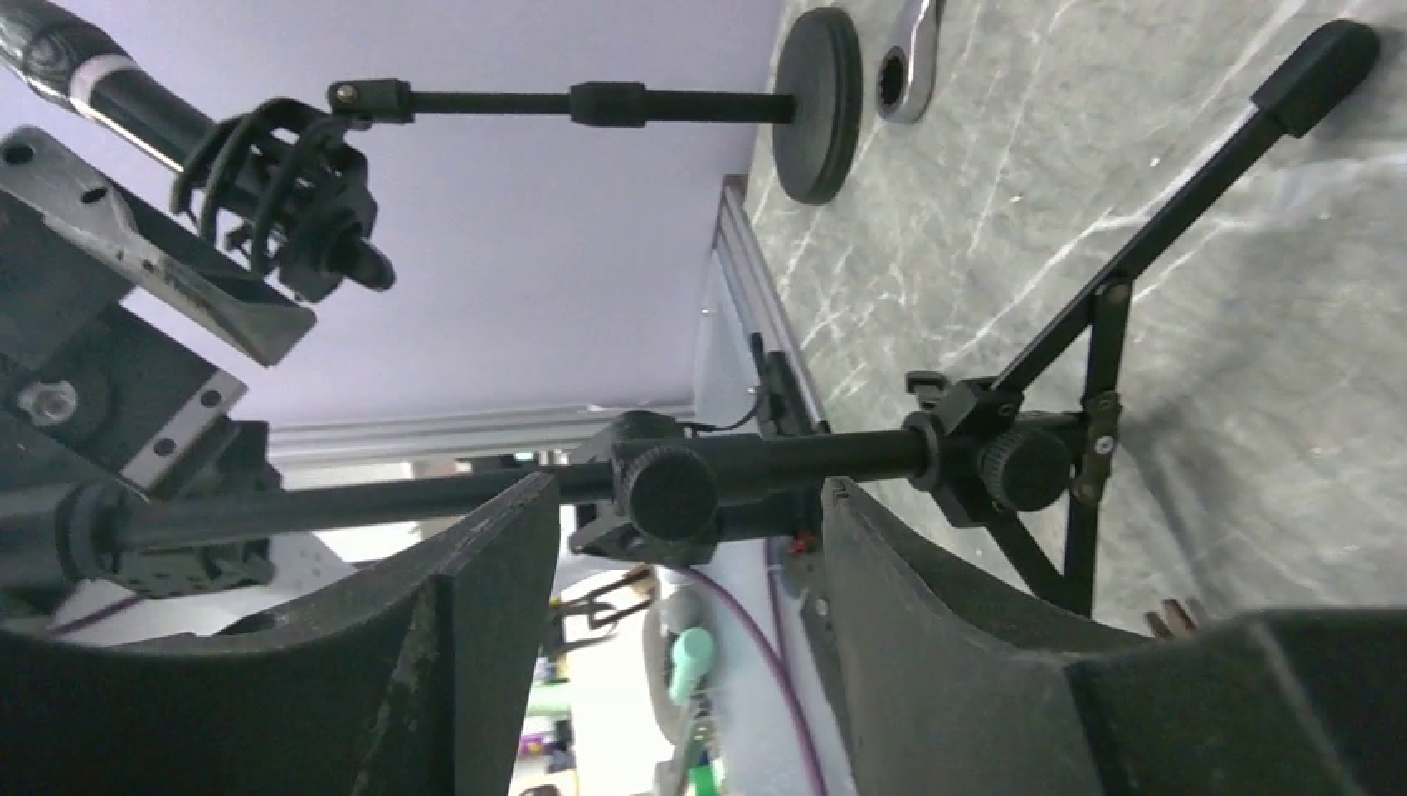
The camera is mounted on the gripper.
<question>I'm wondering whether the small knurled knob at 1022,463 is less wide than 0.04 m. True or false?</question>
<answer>True.</answer>
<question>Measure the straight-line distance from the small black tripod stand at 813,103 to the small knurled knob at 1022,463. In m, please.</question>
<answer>0.283 m.</answer>
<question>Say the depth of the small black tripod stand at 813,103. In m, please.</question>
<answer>0.402 m.</answer>
